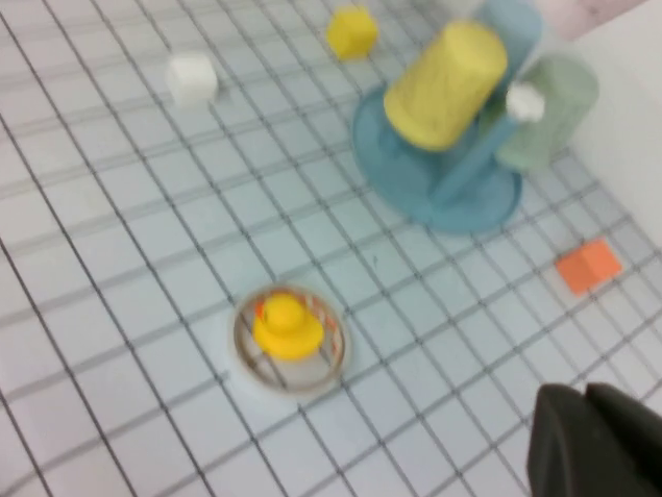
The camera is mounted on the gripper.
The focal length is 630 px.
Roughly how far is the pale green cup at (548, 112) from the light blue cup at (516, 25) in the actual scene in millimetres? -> ~79 mm.
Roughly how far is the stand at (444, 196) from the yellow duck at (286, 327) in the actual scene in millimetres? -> ~228 mm.
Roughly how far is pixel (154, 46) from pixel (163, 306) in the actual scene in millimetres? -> ~254 mm.
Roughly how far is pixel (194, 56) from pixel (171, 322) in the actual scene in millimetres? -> ~238 mm.
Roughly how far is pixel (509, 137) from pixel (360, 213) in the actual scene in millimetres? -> ~138 mm.
